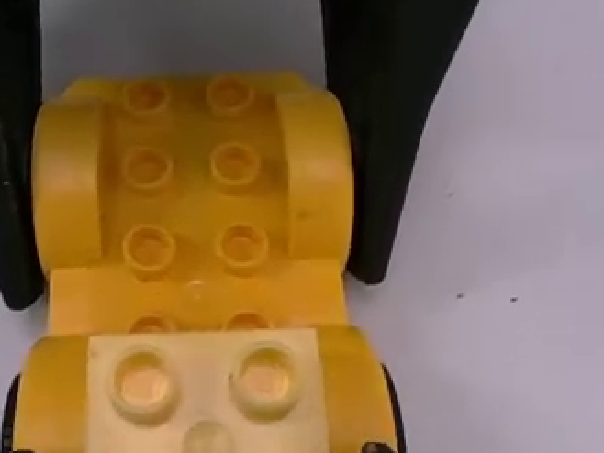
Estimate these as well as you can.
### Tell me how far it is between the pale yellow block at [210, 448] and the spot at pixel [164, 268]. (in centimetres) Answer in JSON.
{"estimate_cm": 3.7}

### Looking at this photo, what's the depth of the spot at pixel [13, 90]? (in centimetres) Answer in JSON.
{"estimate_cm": 11.6}

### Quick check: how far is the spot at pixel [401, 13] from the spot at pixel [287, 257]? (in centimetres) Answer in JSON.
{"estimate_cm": 4.4}

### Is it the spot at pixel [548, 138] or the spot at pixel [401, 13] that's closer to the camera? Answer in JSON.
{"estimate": "spot at pixel [401, 13]"}

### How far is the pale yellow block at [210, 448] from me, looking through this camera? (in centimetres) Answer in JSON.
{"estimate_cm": 9.3}

